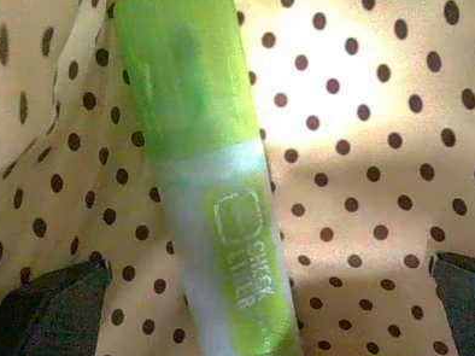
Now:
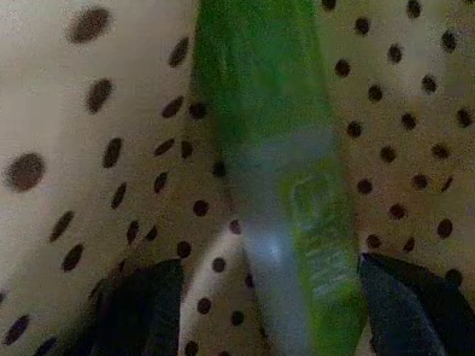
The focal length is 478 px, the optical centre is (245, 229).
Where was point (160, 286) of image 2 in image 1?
on the gripper
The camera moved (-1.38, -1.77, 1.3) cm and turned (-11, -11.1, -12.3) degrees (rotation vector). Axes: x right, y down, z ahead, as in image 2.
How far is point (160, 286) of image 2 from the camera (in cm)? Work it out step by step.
Same point in image 1: it moves with the camera, so can't triangulate
Depth ≈ 8.3 cm
